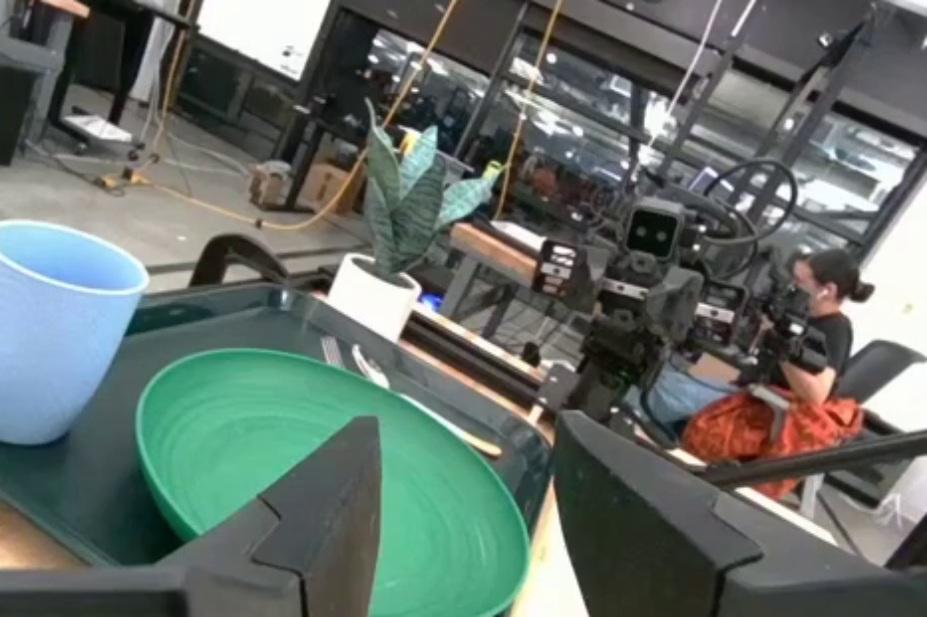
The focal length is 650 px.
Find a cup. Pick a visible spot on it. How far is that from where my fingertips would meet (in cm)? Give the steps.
Where the fingertips would meet: at (465, 444), depth ≈ 11.0 cm
Cup: at (34, 287), depth ≈ 29.6 cm
Forward = object depth - fingertip depth = 29.6 - 11.0 = 18.6 cm
Right of the fingertips ≈ -18.2 cm
Down from the fingertips ≈ -4.0 cm
Distance = sqrt(forward^2 + right^2 + down^2) = sqrt(18.6^2 + (-18.2)^2 + (-4.0)^2) = 26.3 cm
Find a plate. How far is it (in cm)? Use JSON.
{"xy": [243, 407], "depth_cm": 45.8}
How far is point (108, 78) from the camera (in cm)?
384.8
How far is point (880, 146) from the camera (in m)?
3.753
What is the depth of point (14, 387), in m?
0.322
